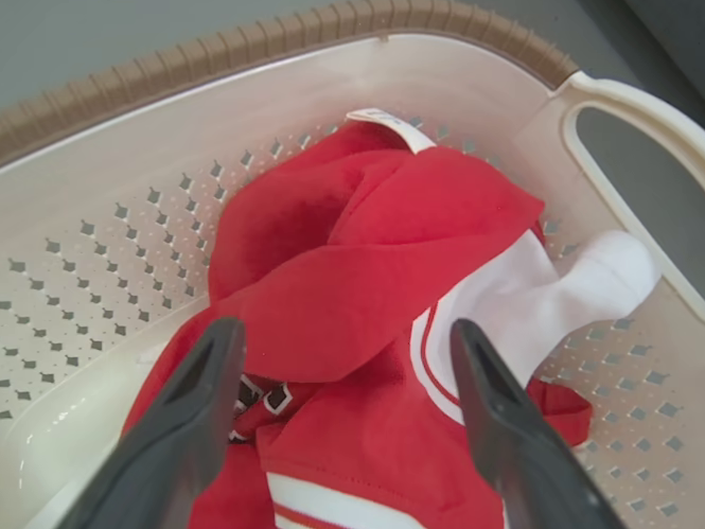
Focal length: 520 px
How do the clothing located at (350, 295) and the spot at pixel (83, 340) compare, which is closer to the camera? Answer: the clothing located at (350, 295)
